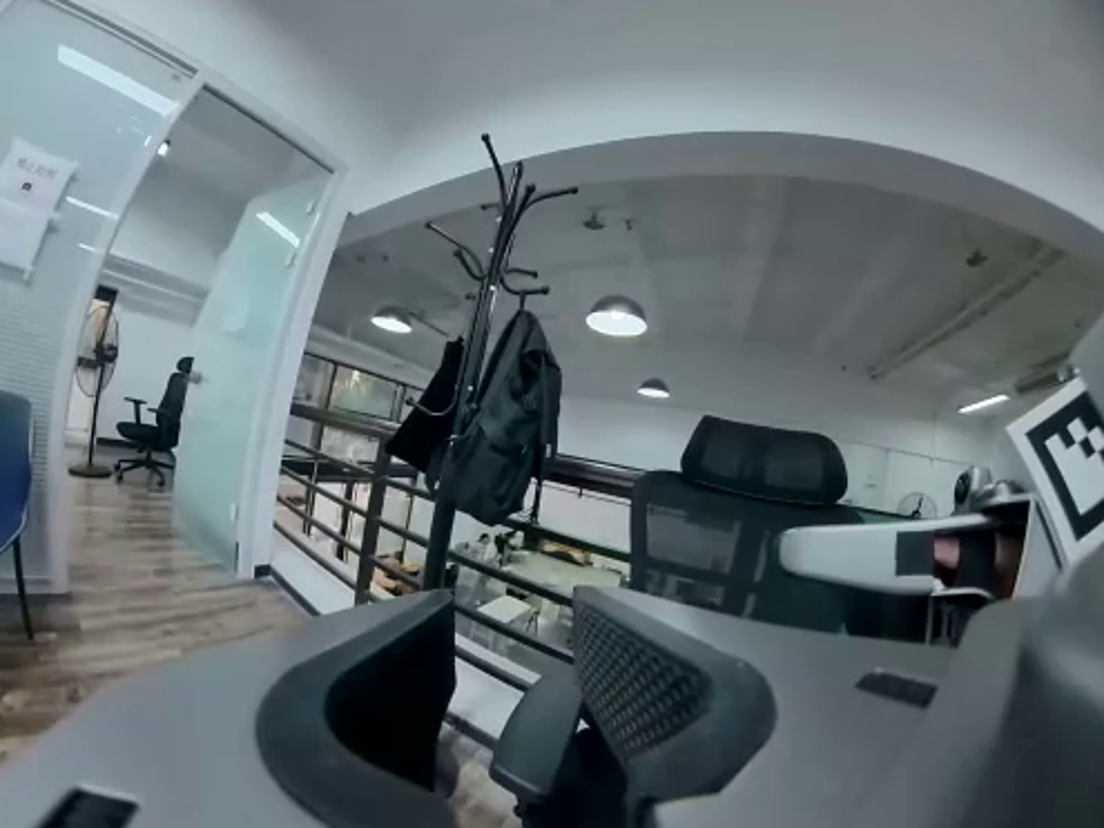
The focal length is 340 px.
For my lab report, what is the width of the backpack located at (507, 440)? Use cm. Round it. Number only. 16
How far away does the backpack located at (507, 440) sit from the point where this was shot? Use cm. Round it. Number only. 57
Can you estimate how long the backpack located at (507, 440) is? Use cm. Round it. Number only. 36
